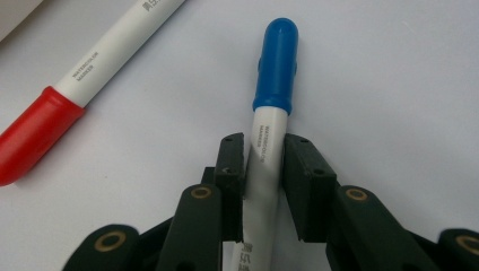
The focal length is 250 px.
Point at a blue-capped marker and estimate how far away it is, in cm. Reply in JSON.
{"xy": [277, 68], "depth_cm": 9.3}
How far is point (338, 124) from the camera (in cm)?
11.4
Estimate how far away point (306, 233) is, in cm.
7.4
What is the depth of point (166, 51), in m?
0.123
